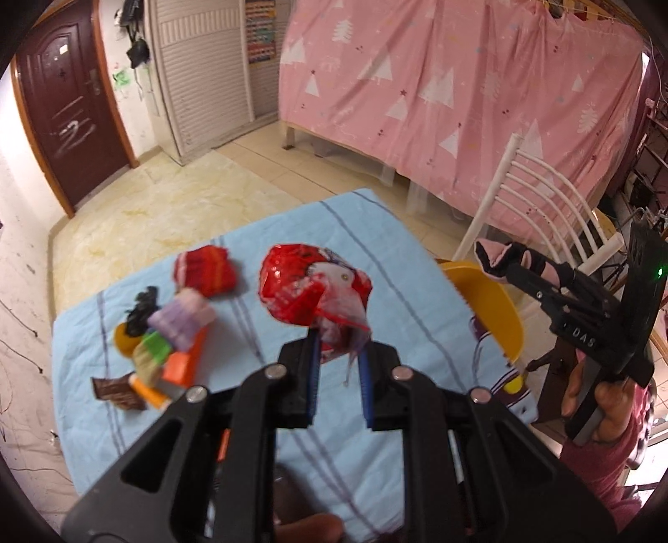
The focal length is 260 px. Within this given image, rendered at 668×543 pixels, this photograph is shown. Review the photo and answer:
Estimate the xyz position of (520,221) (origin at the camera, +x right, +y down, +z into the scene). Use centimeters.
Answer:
(88.3, -20.7, 100.8)

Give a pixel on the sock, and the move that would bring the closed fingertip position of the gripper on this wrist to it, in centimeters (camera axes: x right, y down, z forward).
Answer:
[501, 259], offset (14.1, -3.8, 5.9)

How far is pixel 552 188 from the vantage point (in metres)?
0.414

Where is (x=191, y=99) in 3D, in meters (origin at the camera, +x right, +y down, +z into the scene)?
(-1.103, -1.237, 1.414)

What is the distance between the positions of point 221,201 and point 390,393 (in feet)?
5.406

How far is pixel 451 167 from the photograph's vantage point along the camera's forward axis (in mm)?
1133

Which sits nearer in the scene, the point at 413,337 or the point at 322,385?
the point at 322,385

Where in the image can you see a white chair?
(530, 196)

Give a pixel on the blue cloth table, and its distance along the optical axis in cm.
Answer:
(376, 259), 31.4 cm

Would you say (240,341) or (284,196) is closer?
(240,341)

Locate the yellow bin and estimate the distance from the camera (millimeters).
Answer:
(493, 309), 455 millimeters

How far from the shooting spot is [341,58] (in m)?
1.124

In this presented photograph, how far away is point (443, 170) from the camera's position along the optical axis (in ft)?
3.831

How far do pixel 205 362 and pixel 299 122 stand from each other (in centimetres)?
172.6

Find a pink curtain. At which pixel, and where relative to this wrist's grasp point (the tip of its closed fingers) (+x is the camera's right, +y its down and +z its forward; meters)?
(459,84), offset (0.575, -0.883, 0.764)

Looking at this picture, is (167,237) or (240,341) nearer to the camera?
(240,341)

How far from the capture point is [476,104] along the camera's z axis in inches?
35.63

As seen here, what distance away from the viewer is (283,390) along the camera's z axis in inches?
2.82

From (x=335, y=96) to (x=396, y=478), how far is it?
1641 mm

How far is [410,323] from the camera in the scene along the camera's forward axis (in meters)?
0.265

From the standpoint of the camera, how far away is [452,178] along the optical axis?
1155 mm

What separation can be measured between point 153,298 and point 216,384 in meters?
0.120
